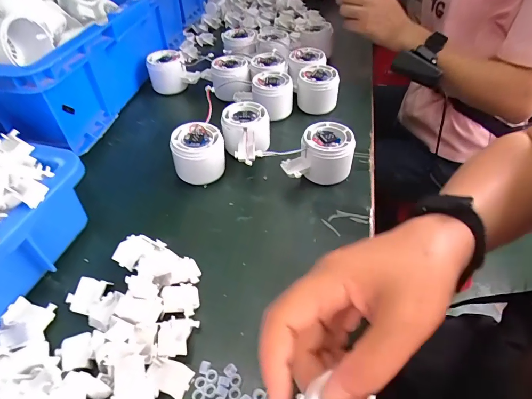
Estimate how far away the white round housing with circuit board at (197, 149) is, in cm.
39.2
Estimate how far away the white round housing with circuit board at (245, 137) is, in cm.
41.8
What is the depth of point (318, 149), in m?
0.361
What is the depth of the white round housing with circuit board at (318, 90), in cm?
49.5
